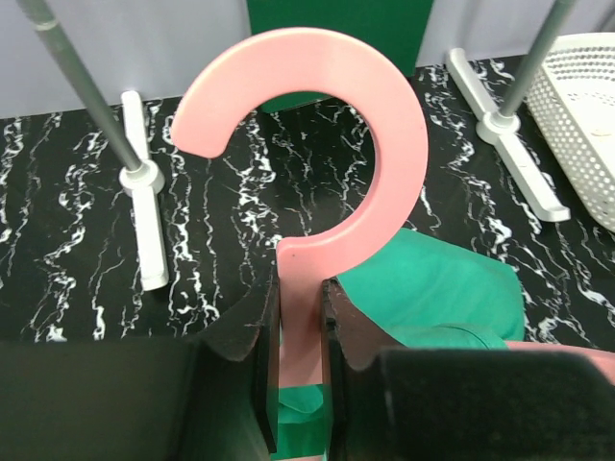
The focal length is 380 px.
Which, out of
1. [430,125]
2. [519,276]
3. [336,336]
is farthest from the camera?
[430,125]

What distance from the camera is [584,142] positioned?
1.640 feet

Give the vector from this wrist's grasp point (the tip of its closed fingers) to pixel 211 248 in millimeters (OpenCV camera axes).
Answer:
(-133, 0, 371)

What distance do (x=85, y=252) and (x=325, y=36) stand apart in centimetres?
53.6

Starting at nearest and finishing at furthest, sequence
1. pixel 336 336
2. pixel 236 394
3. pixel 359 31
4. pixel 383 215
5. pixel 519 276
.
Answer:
pixel 236 394 < pixel 336 336 < pixel 383 215 < pixel 519 276 < pixel 359 31

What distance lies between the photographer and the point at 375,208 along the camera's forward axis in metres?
0.12

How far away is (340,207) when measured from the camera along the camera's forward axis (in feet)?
1.80

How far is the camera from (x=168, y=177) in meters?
0.58

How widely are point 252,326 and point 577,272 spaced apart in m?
0.55

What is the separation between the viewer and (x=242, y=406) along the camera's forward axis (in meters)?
0.07

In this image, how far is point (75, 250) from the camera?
1.709ft

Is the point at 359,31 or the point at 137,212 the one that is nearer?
the point at 137,212

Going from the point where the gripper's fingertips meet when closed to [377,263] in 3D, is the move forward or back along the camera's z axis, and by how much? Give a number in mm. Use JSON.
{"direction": "forward", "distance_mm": 305}

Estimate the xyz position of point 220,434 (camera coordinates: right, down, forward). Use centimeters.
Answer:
(-1.4, 3.2, 6.0)

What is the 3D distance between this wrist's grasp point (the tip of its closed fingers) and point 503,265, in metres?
0.41

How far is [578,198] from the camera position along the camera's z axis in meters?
0.55

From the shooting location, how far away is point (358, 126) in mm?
624

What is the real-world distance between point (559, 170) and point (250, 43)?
0.63 metres

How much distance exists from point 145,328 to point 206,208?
0.18m

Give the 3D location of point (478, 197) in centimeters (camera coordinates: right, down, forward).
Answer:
(25.2, -5.5, 55.5)

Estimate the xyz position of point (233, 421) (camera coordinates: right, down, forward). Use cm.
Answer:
(-1.2, 3.0, 6.0)

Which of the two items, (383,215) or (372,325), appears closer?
(372,325)

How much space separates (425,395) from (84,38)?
2.259ft

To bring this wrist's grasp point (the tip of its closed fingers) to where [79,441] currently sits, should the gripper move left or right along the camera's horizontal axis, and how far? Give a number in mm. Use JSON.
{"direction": "left", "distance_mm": 16}

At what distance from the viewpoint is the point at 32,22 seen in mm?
342

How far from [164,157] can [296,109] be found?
9.17 inches

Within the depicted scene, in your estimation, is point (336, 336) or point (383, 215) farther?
point (383, 215)
